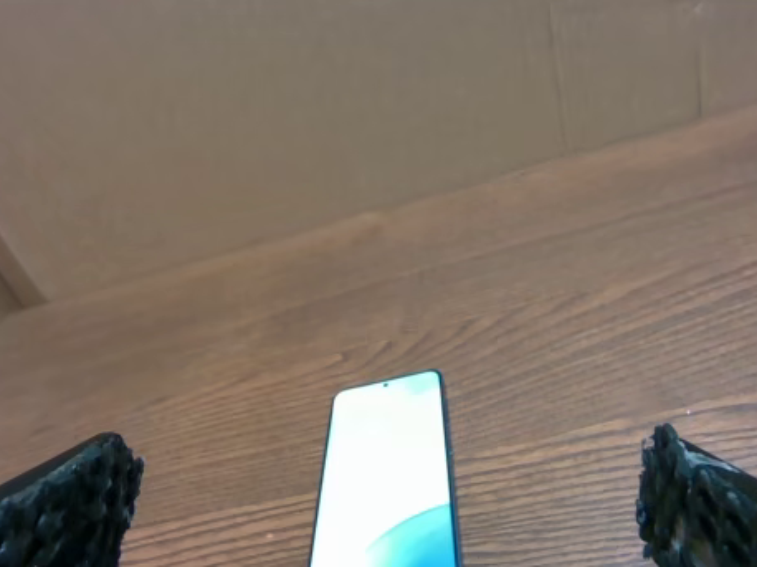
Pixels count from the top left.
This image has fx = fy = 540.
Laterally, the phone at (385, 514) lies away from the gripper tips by 0.3 centimetres left.
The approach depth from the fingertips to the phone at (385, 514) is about 12.1 centimetres.
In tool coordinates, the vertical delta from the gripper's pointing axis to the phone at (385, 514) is 16.2 centimetres down.
